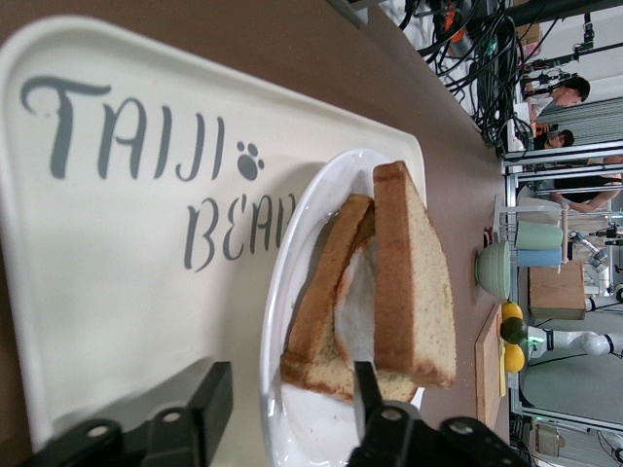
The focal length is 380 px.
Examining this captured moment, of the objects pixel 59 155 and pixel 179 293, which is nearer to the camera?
pixel 59 155

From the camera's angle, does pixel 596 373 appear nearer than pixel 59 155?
No

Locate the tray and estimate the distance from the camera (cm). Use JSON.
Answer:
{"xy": [117, 292], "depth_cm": 13.3}

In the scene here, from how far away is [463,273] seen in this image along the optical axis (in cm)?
67.4

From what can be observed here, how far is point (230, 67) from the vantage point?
18.3 cm

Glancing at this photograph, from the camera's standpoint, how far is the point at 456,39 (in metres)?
0.63

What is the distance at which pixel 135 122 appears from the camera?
14.0cm

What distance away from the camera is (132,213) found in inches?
5.49

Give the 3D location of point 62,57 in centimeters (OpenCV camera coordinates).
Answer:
(-8.0, -5.7, 11.9)

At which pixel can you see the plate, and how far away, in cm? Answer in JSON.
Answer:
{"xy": [275, 336], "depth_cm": 17.6}

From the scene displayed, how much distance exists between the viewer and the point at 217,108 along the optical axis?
0.574ft

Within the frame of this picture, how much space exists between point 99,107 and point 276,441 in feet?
0.52

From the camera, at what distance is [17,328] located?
10.7 cm

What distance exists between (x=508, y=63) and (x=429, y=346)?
981 millimetres

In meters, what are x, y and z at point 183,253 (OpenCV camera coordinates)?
(-0.055, 0.007, 0.158)

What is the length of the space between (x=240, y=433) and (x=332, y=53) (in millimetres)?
252

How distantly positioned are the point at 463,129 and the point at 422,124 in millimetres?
283

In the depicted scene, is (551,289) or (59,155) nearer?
(59,155)

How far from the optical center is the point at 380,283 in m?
0.19
